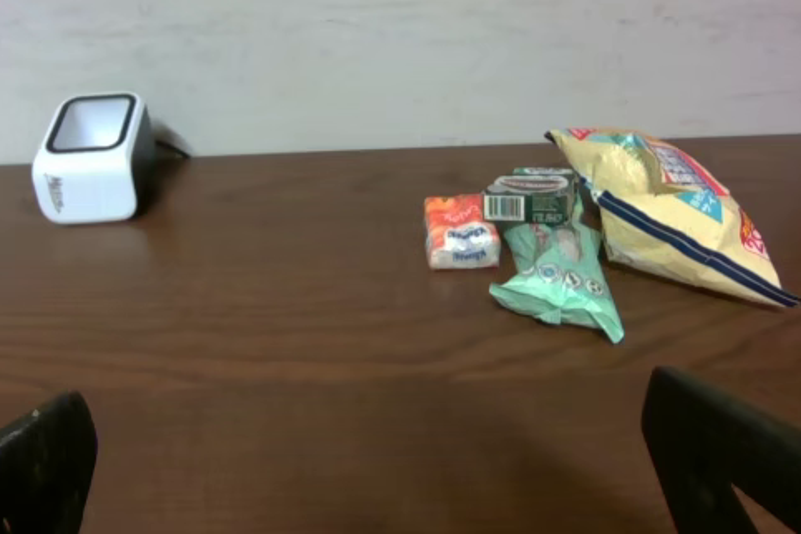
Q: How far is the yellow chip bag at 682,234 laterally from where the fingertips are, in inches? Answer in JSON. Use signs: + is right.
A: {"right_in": 8.3}
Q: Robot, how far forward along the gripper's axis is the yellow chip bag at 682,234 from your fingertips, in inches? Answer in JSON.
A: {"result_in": 9.7}
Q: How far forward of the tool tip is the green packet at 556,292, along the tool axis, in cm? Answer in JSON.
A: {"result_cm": 22.1}
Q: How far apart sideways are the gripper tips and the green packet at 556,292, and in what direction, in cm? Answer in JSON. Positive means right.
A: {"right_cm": 12.5}
